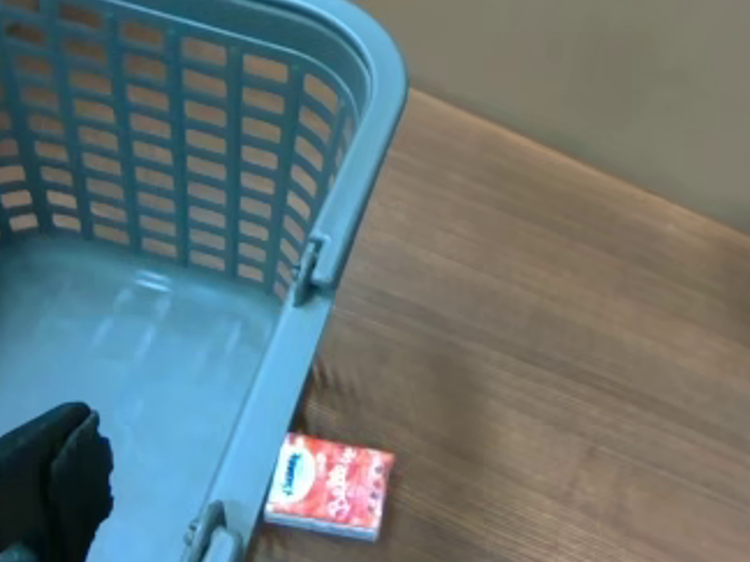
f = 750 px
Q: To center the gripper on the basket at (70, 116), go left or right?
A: Left.
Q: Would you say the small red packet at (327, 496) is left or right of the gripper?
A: Left.
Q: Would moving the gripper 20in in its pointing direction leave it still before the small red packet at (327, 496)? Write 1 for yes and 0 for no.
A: 0
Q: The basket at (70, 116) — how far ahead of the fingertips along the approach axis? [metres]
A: Roughly 0.350m.
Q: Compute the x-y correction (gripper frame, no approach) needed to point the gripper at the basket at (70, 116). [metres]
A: 0.251m left, then 0.093m down.
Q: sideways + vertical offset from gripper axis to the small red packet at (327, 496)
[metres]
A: 0.099m left, then 0.313m down.
